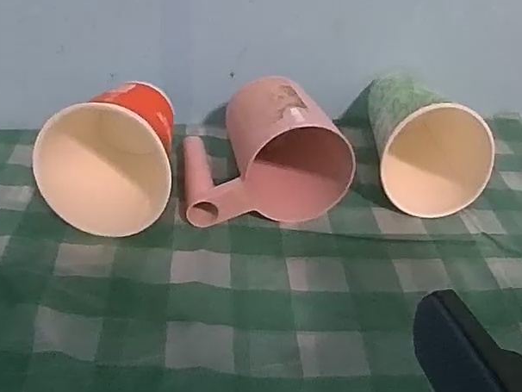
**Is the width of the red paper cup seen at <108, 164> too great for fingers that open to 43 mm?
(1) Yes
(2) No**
1

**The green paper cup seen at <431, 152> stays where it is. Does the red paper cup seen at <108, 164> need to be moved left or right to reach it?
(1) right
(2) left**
1

